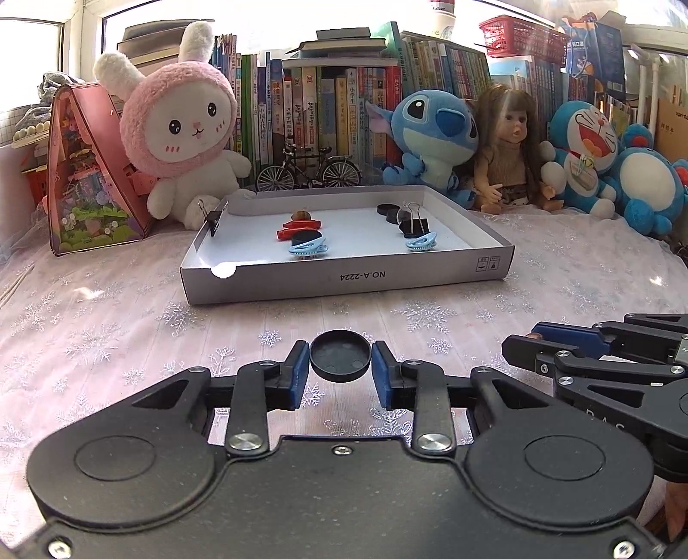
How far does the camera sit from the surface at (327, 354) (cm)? 16.5 centimeters
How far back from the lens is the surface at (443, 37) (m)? 0.560 meters
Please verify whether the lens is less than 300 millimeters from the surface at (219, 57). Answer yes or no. no
